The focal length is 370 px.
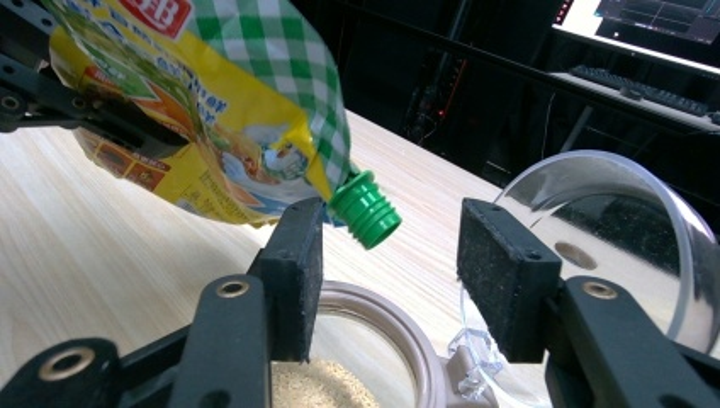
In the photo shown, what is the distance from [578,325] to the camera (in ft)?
0.201

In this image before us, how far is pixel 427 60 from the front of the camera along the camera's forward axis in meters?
1.912

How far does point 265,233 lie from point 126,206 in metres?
0.119

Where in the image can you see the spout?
(365,208)

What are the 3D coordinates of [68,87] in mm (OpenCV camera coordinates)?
(-127, -52, 161)

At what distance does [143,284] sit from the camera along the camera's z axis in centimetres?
25.0

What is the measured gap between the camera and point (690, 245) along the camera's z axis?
0.253 feet

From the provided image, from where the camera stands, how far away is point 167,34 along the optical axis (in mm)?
112

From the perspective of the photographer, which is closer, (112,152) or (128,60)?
(128,60)

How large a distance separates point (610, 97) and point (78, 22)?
1323 millimetres

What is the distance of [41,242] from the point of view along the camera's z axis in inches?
10.20

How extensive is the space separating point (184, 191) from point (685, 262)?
0.755 ft

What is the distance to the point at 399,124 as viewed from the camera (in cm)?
177.0

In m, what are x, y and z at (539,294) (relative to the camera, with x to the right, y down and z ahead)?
(0.036, 0.018, 0.073)

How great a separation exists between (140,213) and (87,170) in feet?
0.275

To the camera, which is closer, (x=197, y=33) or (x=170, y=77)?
(x=197, y=33)

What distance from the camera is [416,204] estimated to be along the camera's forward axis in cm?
44.5

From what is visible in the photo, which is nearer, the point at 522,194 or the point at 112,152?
the point at 522,194
